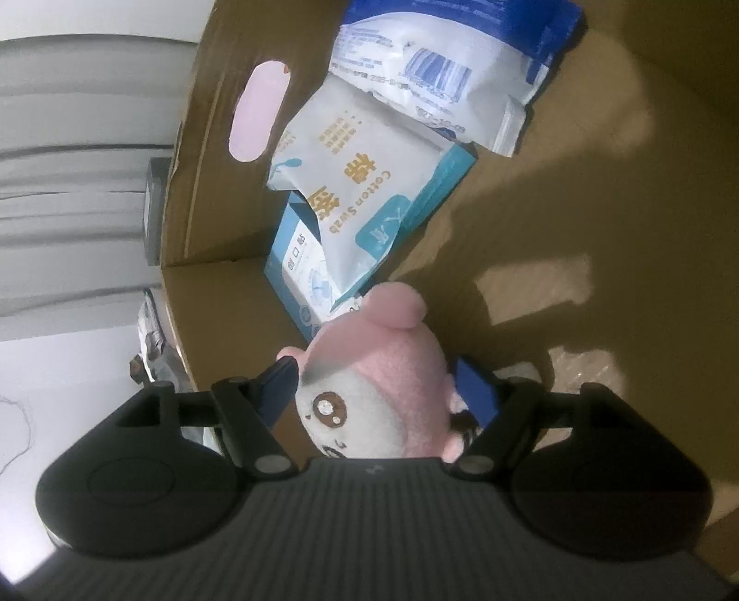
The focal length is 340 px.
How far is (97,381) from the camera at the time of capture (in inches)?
92.41

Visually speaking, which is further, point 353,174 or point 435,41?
point 353,174

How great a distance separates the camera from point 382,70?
0.16m

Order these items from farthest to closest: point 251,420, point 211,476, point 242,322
point 242,322
point 251,420
point 211,476

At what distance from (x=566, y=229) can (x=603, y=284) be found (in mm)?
31

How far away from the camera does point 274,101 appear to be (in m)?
0.21

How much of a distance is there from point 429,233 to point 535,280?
0.07 metres

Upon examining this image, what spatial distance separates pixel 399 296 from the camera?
0.14 m

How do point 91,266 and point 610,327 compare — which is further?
point 91,266

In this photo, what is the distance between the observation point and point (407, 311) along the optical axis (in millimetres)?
134

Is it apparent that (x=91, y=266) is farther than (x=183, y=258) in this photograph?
Yes

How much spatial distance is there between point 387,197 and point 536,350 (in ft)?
0.37

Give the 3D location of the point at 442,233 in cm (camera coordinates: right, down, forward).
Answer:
(3.7, -2.9, 19.2)

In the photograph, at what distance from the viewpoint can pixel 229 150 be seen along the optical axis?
0.22m

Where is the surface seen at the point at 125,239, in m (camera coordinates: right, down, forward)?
(-1.900, -0.343, 2.096)

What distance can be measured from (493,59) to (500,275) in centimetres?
10.5

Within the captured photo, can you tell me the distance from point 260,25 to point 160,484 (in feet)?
0.78

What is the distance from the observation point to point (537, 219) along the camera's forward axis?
0.496ft

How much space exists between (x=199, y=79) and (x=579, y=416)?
0.25 metres

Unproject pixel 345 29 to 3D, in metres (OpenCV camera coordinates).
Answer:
(-0.019, -0.159, 0.172)

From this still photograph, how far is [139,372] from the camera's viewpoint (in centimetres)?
250.4

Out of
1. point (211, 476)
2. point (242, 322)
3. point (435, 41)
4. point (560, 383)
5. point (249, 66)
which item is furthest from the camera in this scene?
point (242, 322)

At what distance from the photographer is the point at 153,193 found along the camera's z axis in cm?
153.1
